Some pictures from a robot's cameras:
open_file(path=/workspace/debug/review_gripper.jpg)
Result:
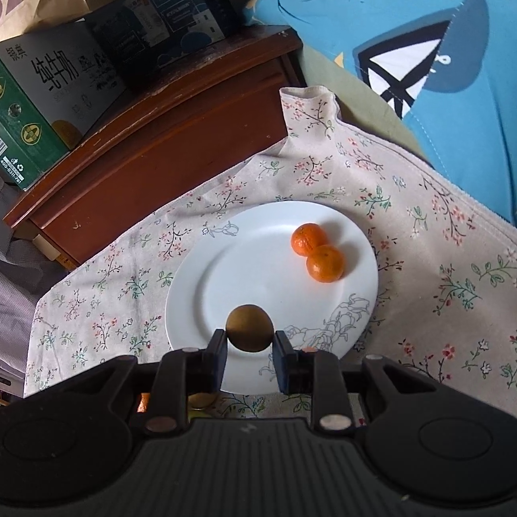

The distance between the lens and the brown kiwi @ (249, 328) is 5.6 inches.
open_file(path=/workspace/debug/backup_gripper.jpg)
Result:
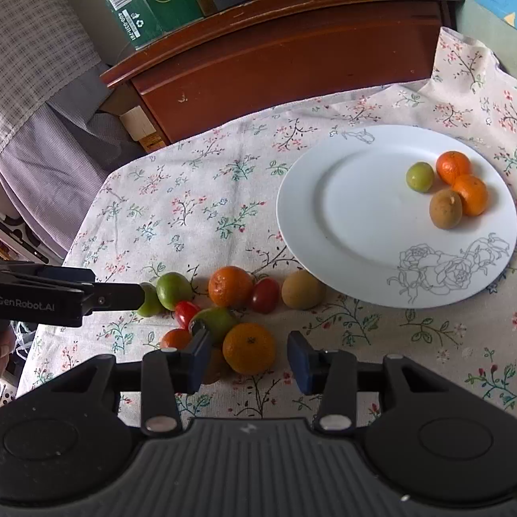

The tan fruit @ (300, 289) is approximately 1.1 inches in width.
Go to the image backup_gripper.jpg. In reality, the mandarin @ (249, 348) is 1.3 inches wide.
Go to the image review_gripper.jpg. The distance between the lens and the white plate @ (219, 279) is 12.0 inches.
